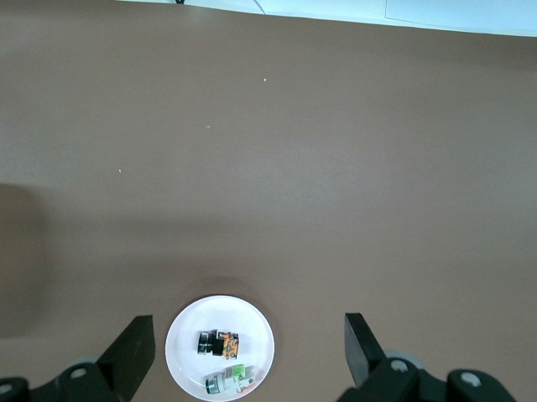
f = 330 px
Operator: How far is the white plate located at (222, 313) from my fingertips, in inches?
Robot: 16.7
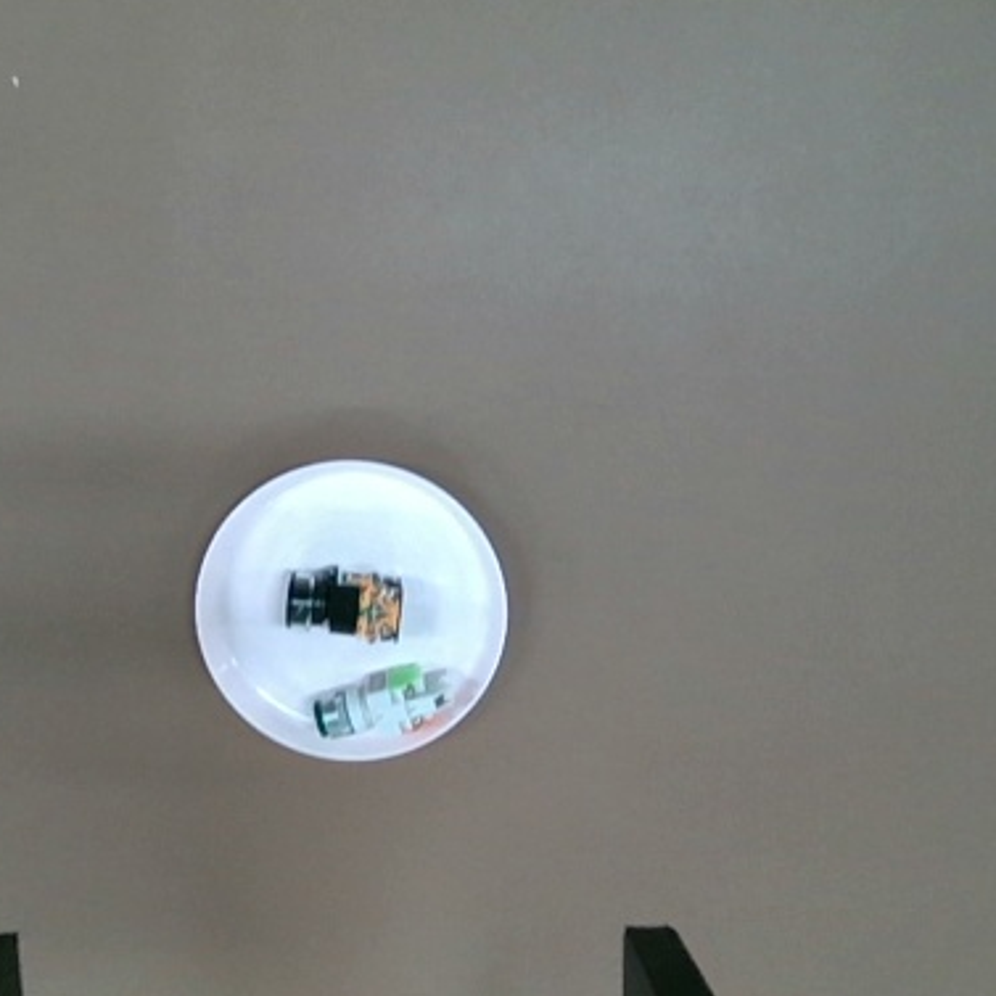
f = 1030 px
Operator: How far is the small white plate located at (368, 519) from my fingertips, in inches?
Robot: 17.6
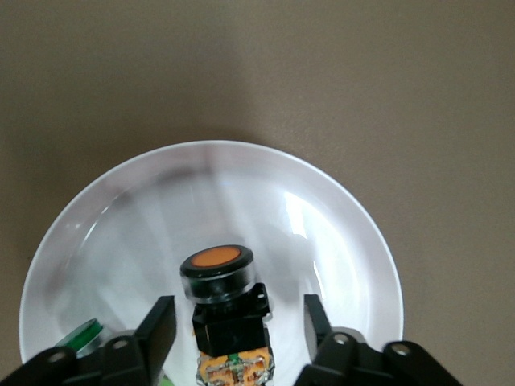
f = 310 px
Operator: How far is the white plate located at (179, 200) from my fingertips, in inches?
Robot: 2.5
